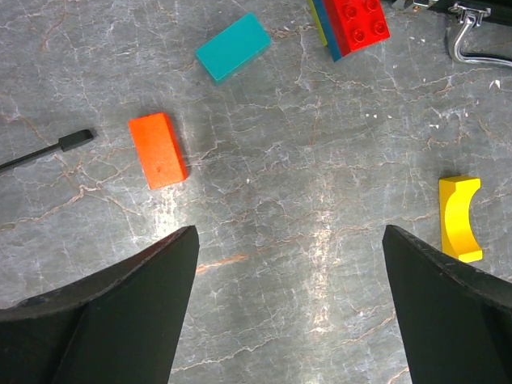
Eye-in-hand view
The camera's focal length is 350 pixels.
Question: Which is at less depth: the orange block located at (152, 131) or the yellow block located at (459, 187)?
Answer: the orange block

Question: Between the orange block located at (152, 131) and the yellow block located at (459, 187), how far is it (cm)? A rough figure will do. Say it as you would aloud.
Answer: twenty-five centimetres

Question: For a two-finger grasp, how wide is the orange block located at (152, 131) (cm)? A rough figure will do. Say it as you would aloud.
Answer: three centimetres

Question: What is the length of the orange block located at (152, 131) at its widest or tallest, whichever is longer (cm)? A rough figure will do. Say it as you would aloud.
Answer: five centimetres

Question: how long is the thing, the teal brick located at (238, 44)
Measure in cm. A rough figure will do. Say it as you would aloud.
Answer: five centimetres

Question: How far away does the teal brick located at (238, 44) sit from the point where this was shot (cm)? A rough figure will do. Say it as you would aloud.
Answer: twenty-five centimetres

